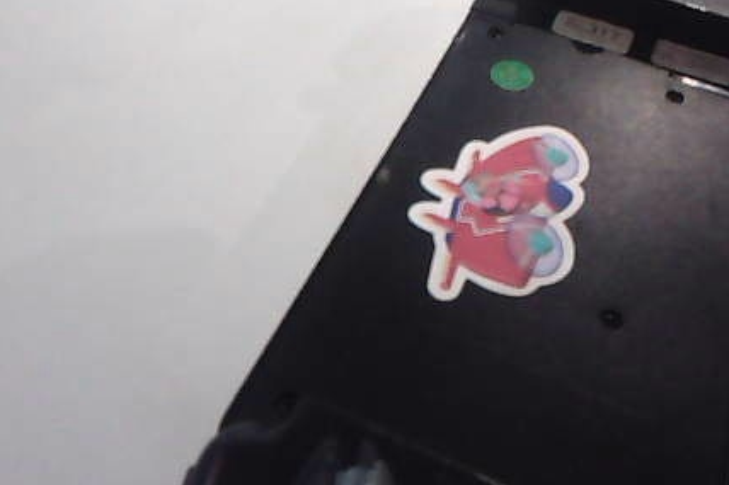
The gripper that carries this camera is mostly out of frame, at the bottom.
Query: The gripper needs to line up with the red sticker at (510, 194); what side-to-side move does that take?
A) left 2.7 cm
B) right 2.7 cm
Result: B) right 2.7 cm
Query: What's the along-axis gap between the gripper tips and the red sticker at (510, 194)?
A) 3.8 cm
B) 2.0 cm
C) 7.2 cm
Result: C) 7.2 cm
